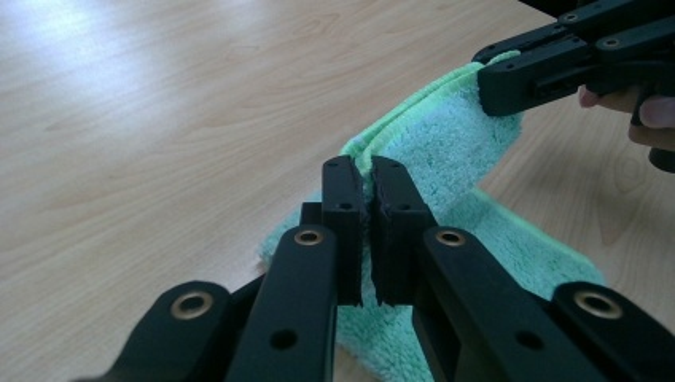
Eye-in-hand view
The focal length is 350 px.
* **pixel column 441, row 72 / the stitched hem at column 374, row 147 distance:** 9 in
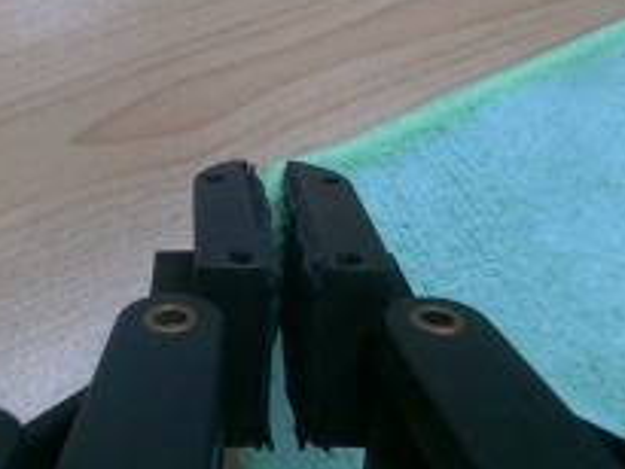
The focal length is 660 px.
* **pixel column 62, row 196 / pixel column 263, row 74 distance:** 2 in
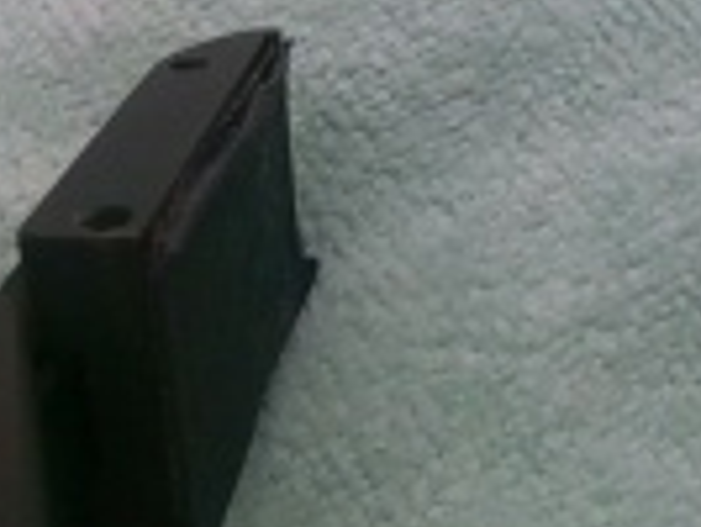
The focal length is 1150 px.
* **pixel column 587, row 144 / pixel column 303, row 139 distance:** 1 in
